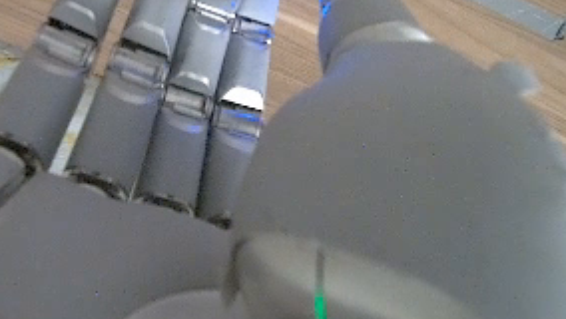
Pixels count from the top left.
- viewer distance to the spot at pixel [315, 10]: 0.392 meters
- the spot at pixel [551, 120] depth (from camera): 0.546 meters
- the spot at pixel [551, 120] ↔ the spot at pixel [555, 48] distance: 0.121 meters
- the spot at pixel [513, 18] distance from lens: 0.410 meters
- the spot at pixel [303, 52] range from camera: 0.439 meters
- d(the spot at pixel [303, 52], the spot at pixel [513, 18]): 0.177 meters
- the spot at pixel [541, 18] depth (from camera): 0.411 meters
- true distance the spot at pixel [419, 16] to the spot at pixel [541, 18]: 0.098 meters
